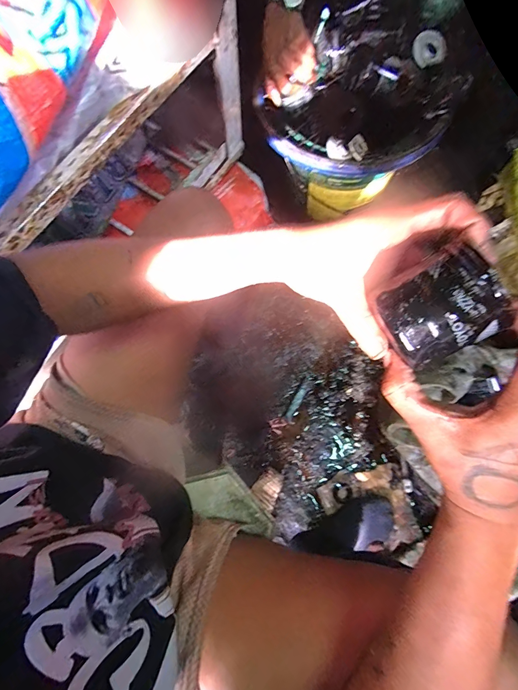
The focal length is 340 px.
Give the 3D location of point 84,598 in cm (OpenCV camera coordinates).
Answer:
(-12.6, 18.3, 24.2)

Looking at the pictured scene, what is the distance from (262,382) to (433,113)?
676 millimetres

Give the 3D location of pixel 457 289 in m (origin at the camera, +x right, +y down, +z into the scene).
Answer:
(0.117, -0.033, 0.198)

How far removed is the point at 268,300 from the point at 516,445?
2.490 feet

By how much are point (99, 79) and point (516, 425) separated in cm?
55.7

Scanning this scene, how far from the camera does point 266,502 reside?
0.774 meters

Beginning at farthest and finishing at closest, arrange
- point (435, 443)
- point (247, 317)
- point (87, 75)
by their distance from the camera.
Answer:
point (247, 317) > point (87, 75) > point (435, 443)

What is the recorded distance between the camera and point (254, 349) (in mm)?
890

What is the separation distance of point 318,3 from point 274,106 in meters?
0.170

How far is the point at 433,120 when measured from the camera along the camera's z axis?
665 millimetres

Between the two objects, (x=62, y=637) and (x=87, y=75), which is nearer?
(x=62, y=637)

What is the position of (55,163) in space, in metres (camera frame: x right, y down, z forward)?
(-0.276, -0.247, 0.457)

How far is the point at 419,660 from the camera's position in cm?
21.2

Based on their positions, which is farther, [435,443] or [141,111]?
[141,111]

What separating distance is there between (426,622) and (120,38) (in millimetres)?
652

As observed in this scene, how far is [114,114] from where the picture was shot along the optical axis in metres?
0.472

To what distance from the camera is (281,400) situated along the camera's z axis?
85.1cm

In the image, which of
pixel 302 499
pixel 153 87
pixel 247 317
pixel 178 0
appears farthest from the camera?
pixel 247 317

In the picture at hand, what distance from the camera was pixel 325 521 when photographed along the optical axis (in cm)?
75.5

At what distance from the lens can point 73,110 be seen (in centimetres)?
42.0

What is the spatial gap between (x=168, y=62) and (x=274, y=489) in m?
0.819

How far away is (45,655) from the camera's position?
20.7 cm

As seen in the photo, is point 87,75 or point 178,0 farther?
point 178,0
